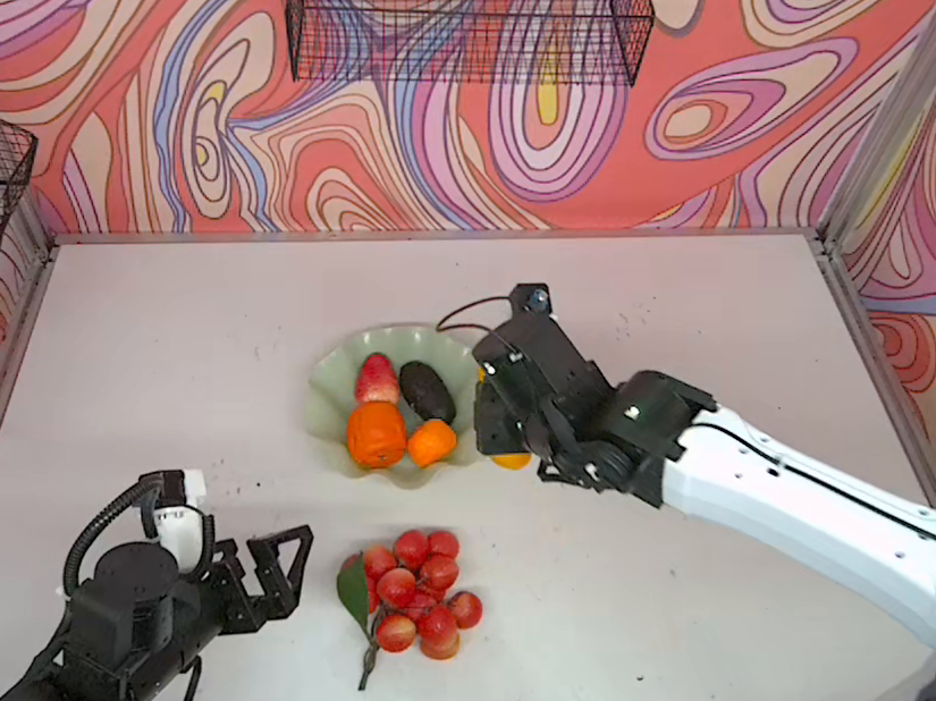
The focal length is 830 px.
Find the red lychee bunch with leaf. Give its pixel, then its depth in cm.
(404, 594), 82.5 cm
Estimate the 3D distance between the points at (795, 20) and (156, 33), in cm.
79.7
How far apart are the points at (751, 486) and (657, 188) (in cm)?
79.3
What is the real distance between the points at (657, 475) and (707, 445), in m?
0.043
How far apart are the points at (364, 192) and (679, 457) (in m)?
0.788
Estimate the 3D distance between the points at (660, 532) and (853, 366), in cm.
38.5
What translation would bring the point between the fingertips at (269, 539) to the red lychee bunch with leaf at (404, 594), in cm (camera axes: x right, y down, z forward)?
12.5, 7.0, 5.4
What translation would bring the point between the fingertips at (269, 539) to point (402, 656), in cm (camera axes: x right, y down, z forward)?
12.3, 12.9, 5.1
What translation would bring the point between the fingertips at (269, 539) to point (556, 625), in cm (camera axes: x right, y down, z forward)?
28.4, 11.7, 10.0
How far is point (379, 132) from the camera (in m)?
1.154
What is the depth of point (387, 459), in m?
0.961
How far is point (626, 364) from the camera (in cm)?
110.4
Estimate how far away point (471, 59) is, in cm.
108.0
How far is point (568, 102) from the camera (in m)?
1.131
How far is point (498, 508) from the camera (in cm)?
96.9
